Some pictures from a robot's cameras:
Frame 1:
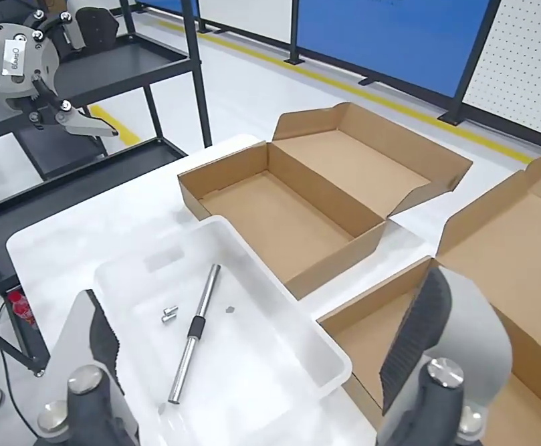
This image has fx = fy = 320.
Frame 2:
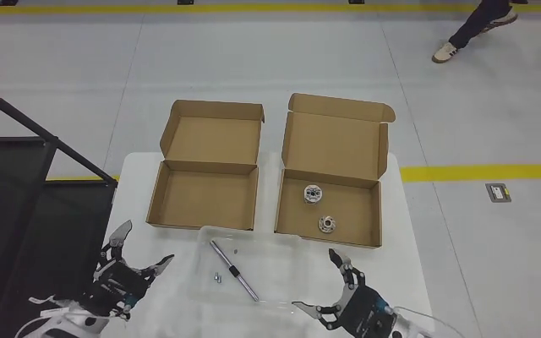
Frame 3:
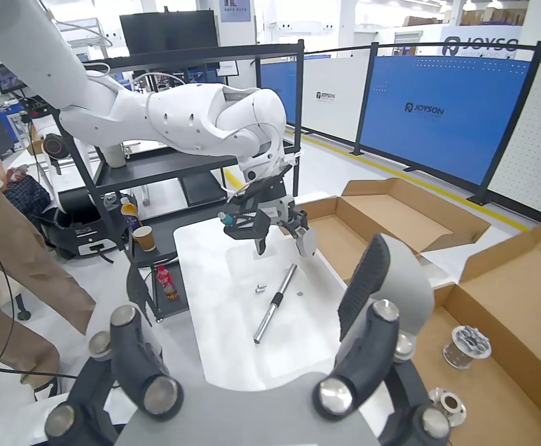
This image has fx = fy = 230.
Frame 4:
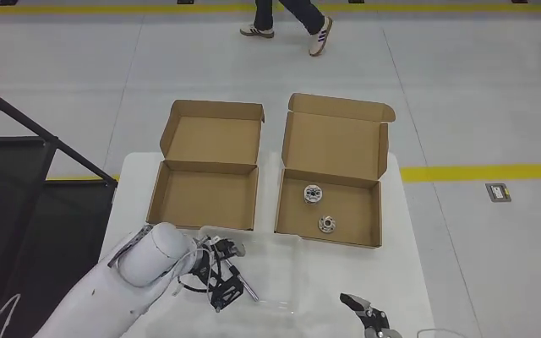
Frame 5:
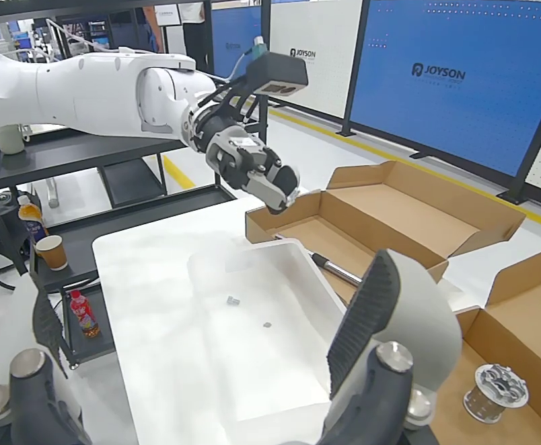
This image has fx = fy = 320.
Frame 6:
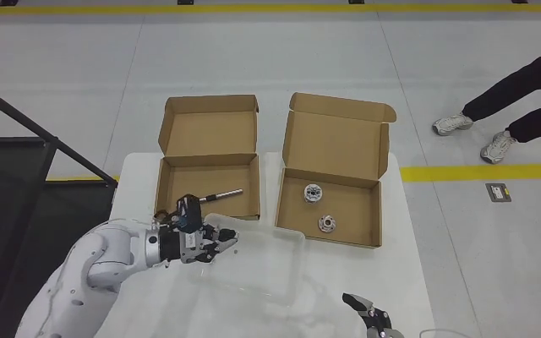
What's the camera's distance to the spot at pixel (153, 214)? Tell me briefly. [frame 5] About 1216 millimeters.
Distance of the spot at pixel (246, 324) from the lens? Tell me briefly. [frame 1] About 445 millimeters.
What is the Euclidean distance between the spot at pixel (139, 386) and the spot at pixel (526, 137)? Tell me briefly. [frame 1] They're about 2278 millimeters apart.
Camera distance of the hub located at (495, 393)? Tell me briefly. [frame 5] The depth is 401 millimeters.
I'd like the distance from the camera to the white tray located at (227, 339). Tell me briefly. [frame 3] Close to 426 millimeters.
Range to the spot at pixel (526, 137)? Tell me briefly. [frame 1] Maybe 1818 millimeters.
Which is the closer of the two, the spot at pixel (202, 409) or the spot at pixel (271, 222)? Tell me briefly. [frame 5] The spot at pixel (202, 409) sits closer.
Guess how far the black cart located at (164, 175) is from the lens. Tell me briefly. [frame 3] The camera is 871 millimeters from the black cart located at (164, 175).
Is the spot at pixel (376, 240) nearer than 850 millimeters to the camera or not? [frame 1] Yes
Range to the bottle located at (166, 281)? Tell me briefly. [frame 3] The bottle located at (166, 281) sits about 1147 millimeters away.
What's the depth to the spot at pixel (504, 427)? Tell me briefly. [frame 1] About 348 millimeters.
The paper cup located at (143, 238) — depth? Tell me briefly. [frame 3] Roughly 1040 millimeters from the viewpoint.
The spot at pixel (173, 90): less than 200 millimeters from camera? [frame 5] No
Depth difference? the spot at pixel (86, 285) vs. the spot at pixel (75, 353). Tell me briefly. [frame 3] About 383 millimeters.
